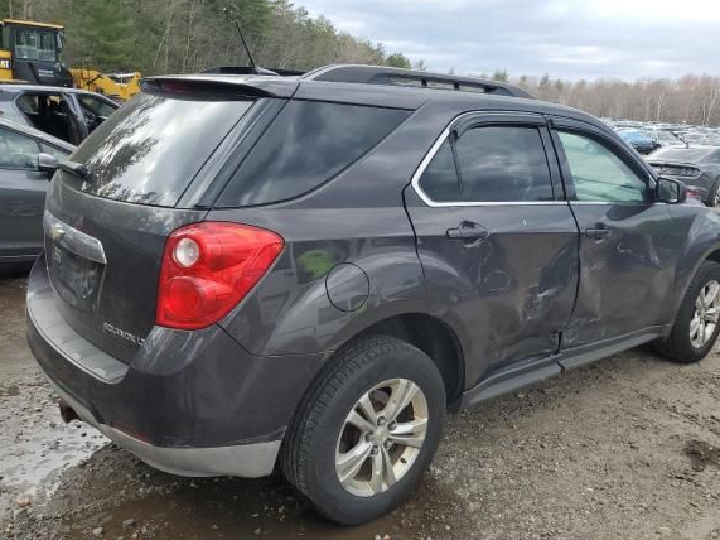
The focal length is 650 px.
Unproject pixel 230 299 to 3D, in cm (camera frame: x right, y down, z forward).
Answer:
(-44, 10, 219)

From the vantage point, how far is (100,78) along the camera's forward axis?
75.7 ft

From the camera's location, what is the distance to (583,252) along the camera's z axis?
341 centimetres

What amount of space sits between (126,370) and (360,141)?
123 cm

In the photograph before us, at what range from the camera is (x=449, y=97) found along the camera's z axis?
299 centimetres

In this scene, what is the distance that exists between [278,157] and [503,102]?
4.60ft

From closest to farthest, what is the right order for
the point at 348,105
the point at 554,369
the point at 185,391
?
the point at 185,391 < the point at 348,105 < the point at 554,369

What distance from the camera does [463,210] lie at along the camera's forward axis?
2.86 m

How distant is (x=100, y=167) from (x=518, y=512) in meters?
2.35

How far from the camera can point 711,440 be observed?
3612mm

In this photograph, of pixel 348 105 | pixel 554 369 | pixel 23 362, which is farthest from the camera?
pixel 23 362

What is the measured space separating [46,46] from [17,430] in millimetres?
24347

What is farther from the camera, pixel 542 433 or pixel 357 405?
pixel 542 433

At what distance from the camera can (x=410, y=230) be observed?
8.60 feet

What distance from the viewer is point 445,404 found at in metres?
2.88

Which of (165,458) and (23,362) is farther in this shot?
(23,362)

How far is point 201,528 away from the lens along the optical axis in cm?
269

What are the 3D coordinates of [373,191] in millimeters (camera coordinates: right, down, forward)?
(56, -312, 2583)

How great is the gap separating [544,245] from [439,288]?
2.57 ft

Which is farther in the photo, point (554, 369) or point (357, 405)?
point (554, 369)

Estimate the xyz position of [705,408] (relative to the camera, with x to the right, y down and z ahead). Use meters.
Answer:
(2.17, 0.87, 4.02)

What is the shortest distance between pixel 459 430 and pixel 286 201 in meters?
1.86

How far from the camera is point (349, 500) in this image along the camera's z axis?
2.61 m
